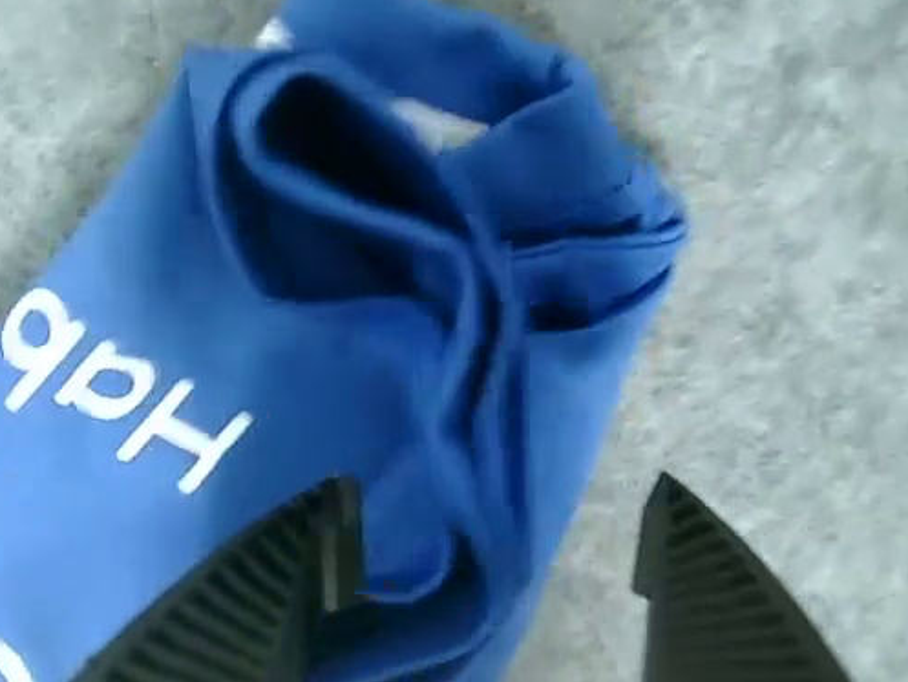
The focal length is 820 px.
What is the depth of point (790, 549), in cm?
18.1
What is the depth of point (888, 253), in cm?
16.2
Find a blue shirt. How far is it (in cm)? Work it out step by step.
Location: (324, 342)
Endpoints: (44, 270), (570, 515)
Apparent size = √((570 − 44)² + (515 − 270)²) = 580 px
Physical size ≈ 10.7 cm
Depth = focal length × physical size ÷ apparent size = 820 × 10.7 ÷ 580 = 15.1 cm
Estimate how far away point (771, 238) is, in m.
0.161
